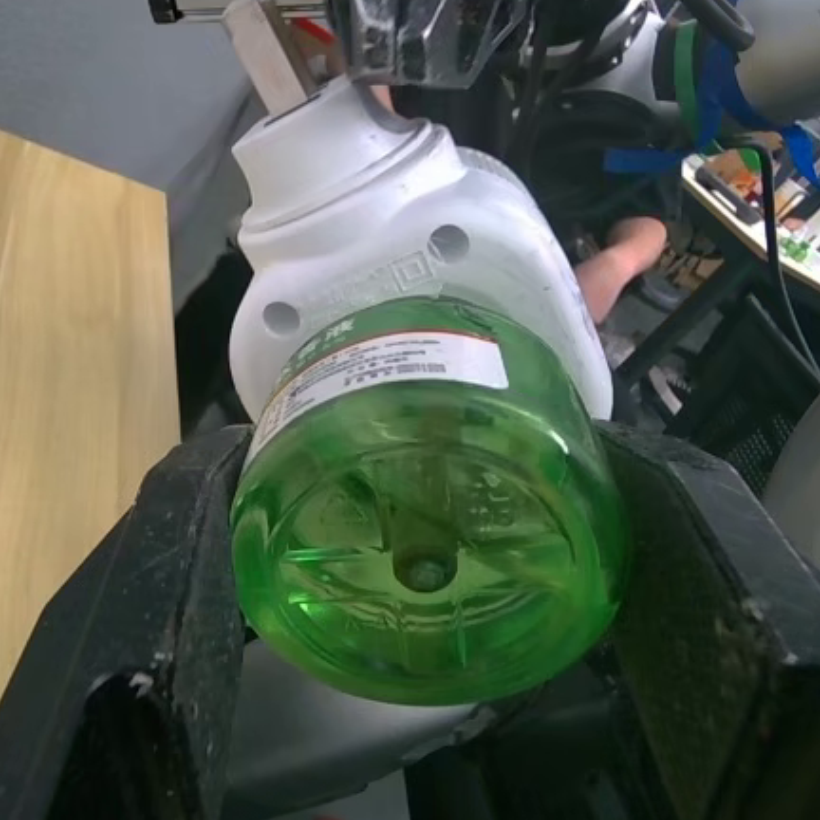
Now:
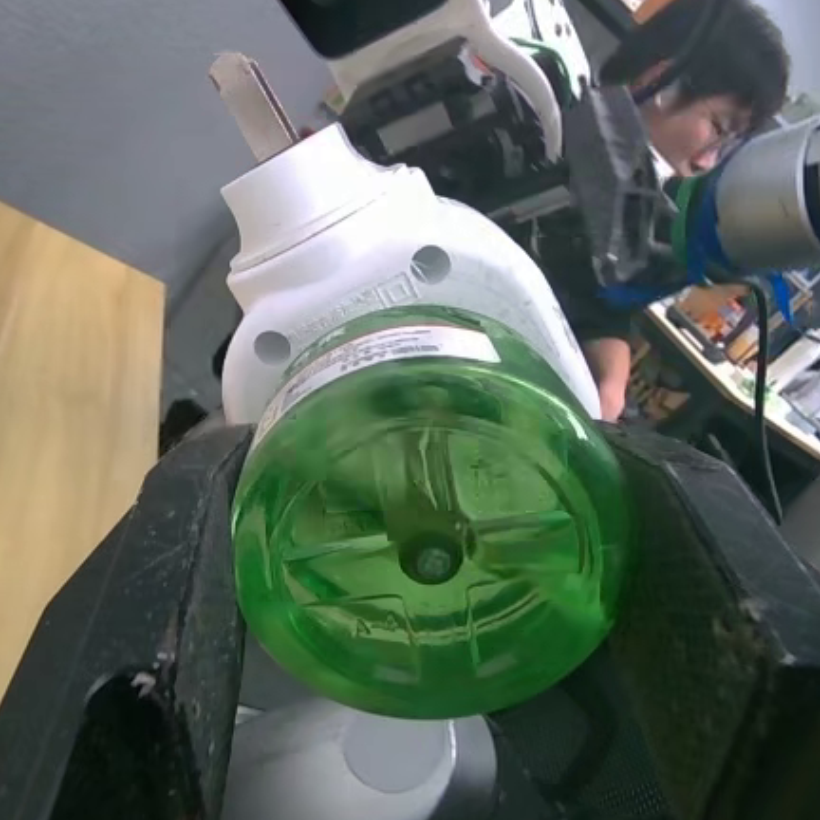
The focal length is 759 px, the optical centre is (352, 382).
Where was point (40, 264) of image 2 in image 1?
[34, 184]
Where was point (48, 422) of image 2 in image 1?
[60, 347]
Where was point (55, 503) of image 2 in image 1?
[77, 428]
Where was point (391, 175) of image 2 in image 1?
moved
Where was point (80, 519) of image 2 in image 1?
[104, 441]
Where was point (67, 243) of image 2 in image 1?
[58, 160]
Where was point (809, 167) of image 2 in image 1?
out of view
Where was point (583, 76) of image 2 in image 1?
out of view
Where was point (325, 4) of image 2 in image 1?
out of view
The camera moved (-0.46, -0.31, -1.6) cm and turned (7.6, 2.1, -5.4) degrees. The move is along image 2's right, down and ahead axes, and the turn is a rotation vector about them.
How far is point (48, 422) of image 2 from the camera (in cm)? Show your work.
Match in image 1: (60, 347)
Lens distortion: small
Corrected for the turn = (60, 347) rotated by (-7.6, -2.1, 5.4) degrees = (27, 419)
Shift in x = 27 - 48 = -21 px
Pixels from centre = 27 - 352 = -325 px
Depth = (focal length * move right - pixels from centre * move ahead) / shift = (759 * (-0.46) - (-325) * (-1.6)) / (-21) = (-349.14 - 520) / (-21) = -869.14 / (-21) = 41.4 cm
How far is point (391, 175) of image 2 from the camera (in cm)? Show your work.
Match in image 1: it moved, so can't triangulate
Estimated depth: about 12.4 cm
